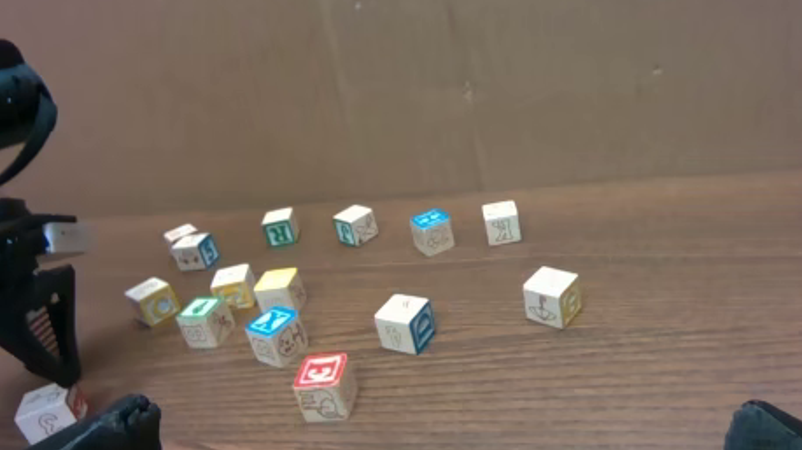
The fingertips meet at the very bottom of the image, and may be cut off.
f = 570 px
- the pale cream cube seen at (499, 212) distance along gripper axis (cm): 40
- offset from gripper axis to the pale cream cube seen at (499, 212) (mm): right by 36, down by 137
